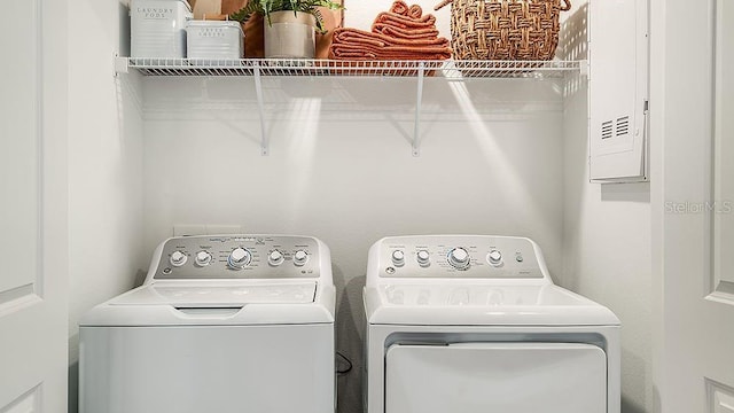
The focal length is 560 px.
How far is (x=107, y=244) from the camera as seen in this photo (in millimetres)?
1723

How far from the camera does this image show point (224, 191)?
2.06 m

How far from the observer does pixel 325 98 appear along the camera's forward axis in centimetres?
207

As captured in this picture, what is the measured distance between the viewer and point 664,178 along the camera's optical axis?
3.72 feet

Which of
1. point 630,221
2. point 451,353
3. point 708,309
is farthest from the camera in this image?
point 630,221

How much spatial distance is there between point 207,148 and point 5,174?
114 cm

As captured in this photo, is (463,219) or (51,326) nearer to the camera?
(51,326)

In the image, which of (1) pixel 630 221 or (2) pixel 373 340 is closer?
(2) pixel 373 340

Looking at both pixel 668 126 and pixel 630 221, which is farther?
pixel 630 221

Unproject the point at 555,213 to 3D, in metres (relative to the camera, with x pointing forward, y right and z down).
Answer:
(2.11, 0.72, 0.03)

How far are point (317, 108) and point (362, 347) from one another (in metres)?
0.88

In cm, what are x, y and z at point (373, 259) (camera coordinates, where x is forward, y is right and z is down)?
(181, 2, 17)

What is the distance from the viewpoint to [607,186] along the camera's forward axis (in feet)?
5.71

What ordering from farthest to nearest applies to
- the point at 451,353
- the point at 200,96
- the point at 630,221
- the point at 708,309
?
the point at 200,96
the point at 630,221
the point at 451,353
the point at 708,309

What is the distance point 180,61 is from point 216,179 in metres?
0.46

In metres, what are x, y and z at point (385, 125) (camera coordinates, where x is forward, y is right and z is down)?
(2.08, 0.07, -0.30)

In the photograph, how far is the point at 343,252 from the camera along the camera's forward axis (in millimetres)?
2078

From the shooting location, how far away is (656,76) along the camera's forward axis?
139cm

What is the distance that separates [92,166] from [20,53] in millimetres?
685

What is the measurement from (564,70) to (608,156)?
45 cm

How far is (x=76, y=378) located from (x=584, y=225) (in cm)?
164

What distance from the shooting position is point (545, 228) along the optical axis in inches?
82.7

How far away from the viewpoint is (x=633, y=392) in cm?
160
